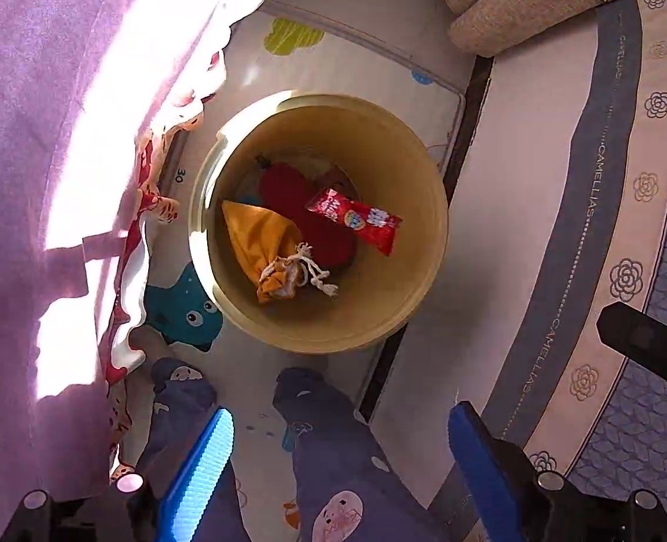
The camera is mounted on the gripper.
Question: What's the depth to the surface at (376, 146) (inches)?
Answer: It's about 17 in away.

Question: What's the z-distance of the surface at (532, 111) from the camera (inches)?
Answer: Estimated at 18 in.

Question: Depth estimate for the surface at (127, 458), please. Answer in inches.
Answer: I'd say 24 in.

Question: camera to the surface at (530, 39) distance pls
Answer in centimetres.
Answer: The surface at (530, 39) sits about 48 cm away.

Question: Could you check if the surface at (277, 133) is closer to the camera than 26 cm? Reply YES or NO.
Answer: NO

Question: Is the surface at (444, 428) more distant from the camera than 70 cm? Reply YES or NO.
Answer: NO

